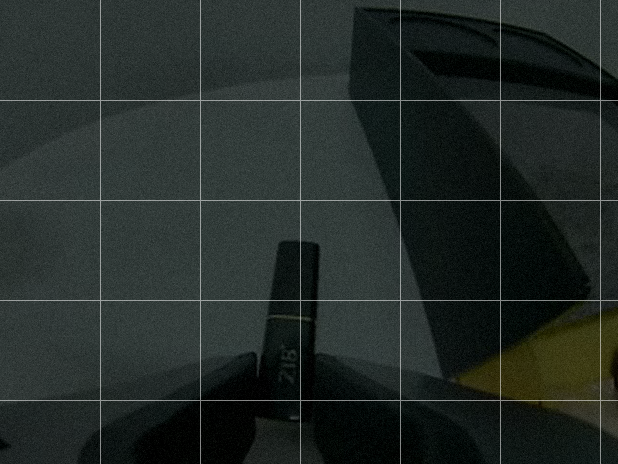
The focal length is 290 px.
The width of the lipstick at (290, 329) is 1.9 cm.
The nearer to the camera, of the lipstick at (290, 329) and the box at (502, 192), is the box.
